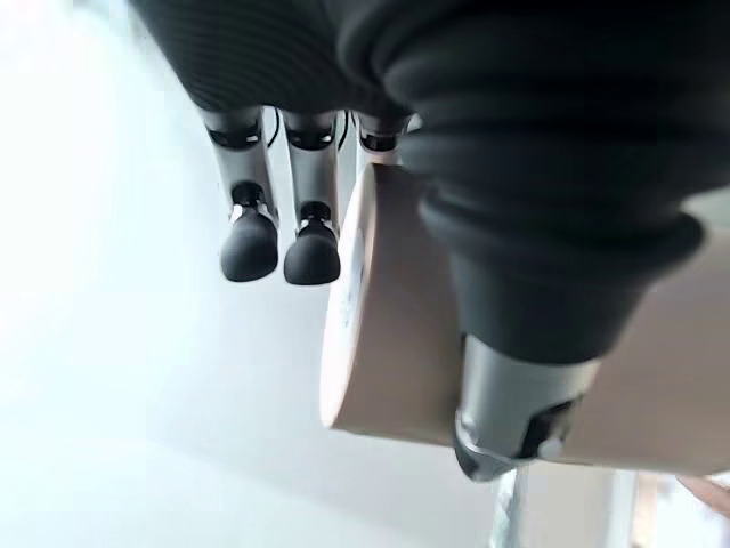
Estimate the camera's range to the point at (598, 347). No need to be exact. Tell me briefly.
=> Maybe 7 centimeters.
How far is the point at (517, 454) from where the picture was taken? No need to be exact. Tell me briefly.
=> Roughly 9 centimeters from the viewpoint.
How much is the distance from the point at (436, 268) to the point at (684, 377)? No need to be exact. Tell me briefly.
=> Just about 8 centimeters.
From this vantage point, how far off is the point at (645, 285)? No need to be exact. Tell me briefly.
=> 6 centimeters, roughly.
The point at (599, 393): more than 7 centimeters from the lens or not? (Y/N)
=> Y
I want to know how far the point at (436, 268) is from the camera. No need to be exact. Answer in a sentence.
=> Its depth is about 9 centimeters.
